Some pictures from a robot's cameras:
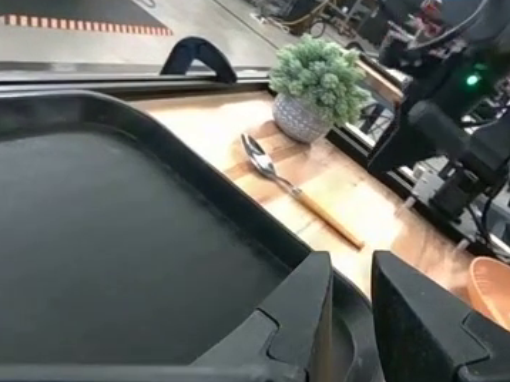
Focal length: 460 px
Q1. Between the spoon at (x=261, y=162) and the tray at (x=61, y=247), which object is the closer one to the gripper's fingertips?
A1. tray

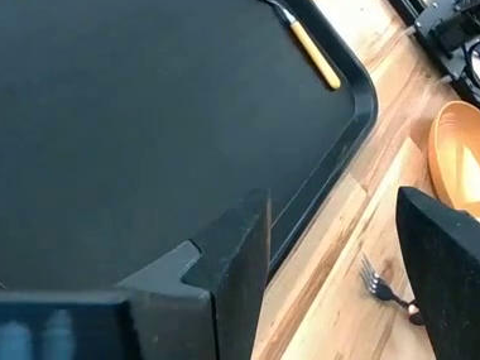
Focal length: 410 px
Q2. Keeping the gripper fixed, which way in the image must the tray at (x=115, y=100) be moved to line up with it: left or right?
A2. right

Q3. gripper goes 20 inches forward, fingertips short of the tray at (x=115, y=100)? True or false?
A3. false

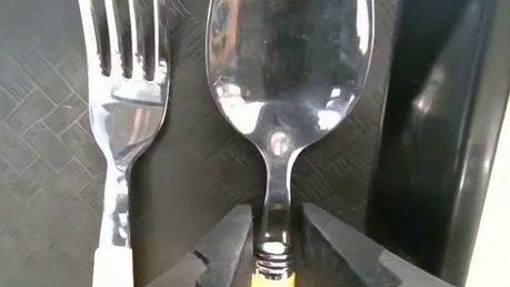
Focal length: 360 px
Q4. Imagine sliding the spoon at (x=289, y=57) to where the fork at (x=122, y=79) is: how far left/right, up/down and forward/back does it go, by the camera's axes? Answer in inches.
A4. left: 1.8; down: 0.1; forward: 0.7

